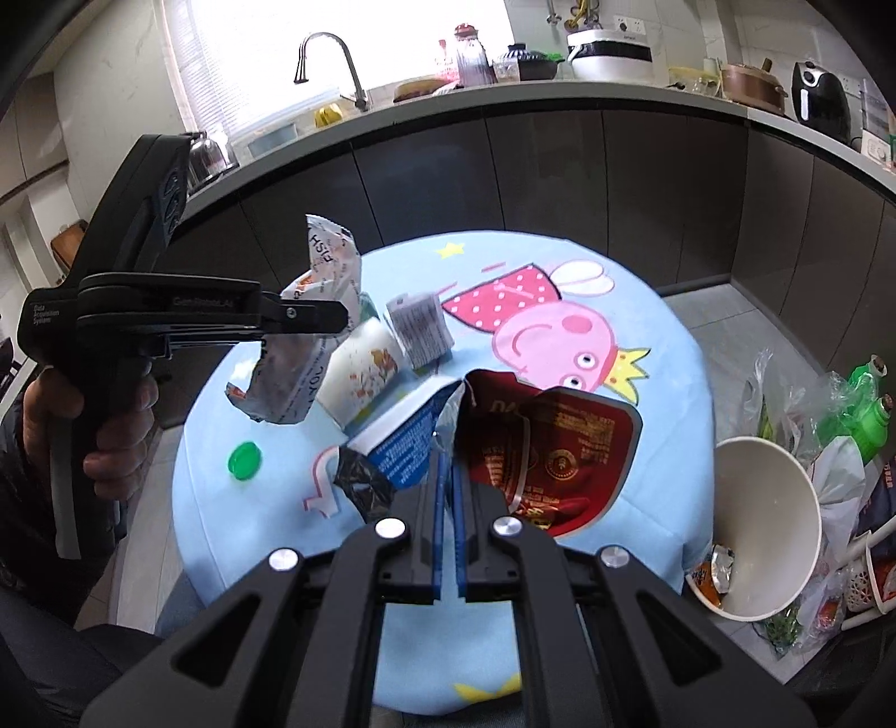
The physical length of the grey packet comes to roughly seven centimetres.
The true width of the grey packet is four centimetres.
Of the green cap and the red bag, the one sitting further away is the green cap.
